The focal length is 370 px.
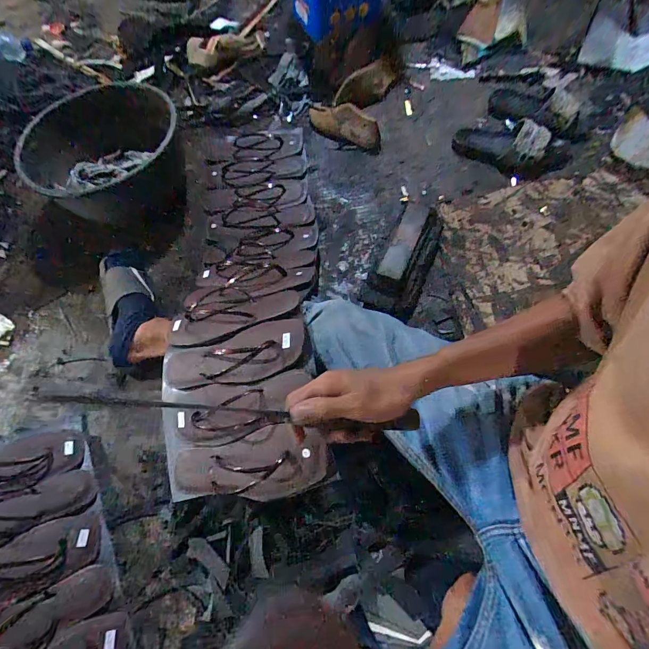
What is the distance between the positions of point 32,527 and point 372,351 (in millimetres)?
606

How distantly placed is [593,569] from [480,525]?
0.456 feet

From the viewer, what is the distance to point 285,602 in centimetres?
56.2

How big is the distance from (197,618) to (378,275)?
2.236ft

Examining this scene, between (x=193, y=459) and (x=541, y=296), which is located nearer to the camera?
(x=193, y=459)

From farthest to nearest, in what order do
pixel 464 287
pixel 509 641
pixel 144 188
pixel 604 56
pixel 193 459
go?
1. pixel 604 56
2. pixel 144 188
3. pixel 464 287
4. pixel 193 459
5. pixel 509 641

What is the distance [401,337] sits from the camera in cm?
56.9

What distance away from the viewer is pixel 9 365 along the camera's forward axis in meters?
0.779

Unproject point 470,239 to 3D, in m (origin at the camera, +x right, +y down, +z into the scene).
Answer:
(0.334, -0.195, 0.842)

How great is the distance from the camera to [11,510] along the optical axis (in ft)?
1.918

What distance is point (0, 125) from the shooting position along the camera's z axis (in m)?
1.270

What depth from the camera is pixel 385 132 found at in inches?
45.12

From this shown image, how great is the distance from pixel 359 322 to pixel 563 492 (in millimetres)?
338

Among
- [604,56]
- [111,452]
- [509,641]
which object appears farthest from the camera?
[604,56]

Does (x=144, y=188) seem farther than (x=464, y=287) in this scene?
Yes

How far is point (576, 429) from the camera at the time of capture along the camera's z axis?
296 mm

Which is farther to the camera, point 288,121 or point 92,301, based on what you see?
point 288,121

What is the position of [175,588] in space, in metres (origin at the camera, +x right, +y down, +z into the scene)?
(-0.241, 0.428, 0.596)

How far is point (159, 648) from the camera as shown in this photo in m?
0.559

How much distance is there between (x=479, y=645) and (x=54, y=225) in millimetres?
1101

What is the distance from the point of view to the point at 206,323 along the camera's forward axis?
647 mm

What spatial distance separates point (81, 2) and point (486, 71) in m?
1.265

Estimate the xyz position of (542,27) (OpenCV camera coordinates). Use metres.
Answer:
(0.623, -0.849, 1.052)
